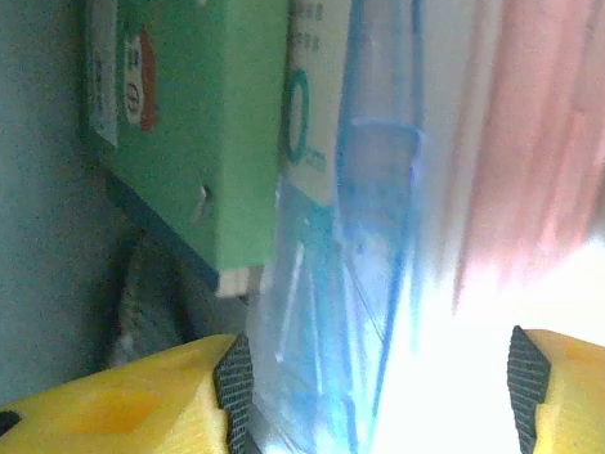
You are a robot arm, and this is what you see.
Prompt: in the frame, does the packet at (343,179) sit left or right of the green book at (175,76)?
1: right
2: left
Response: 1: right

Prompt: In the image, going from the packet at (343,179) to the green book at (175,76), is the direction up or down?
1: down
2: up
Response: 2: up

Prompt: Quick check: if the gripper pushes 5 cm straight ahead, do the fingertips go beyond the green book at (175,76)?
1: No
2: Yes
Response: 1: No

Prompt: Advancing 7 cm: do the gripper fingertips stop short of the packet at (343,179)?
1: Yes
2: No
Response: 2: No

